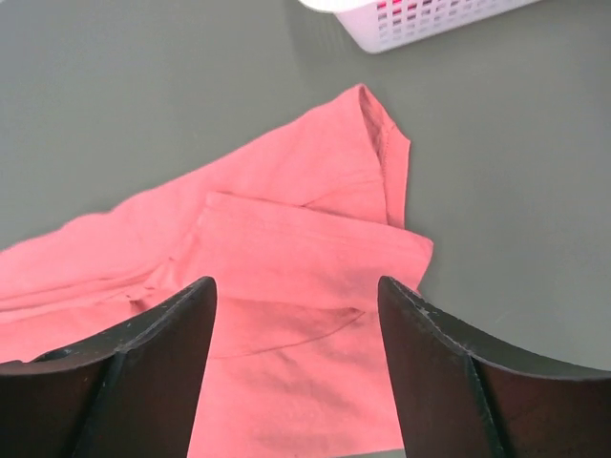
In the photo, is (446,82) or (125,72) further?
(125,72)

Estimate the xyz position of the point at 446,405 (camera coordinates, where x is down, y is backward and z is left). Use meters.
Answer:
(0.038, -0.081, -0.031)

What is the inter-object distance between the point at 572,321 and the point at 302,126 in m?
0.247

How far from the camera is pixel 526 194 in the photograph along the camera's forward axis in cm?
26.7

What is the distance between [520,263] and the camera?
0.851ft

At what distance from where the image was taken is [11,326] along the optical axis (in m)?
0.372

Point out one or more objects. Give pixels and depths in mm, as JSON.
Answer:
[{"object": "shirt", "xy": [286, 248], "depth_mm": 306}]

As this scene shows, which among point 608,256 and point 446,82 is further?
point 446,82

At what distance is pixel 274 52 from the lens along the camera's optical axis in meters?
0.353

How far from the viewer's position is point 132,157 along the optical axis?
1.229 ft

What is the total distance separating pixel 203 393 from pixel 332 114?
0.255m

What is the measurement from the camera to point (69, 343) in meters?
0.349

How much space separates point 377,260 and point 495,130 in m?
0.134

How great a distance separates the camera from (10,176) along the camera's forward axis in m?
0.420

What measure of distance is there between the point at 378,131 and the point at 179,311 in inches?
9.60

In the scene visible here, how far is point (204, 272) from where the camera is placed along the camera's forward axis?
321mm

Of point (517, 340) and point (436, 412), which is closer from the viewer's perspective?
point (436, 412)

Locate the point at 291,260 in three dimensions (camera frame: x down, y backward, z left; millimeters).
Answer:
(23, -303, 11)
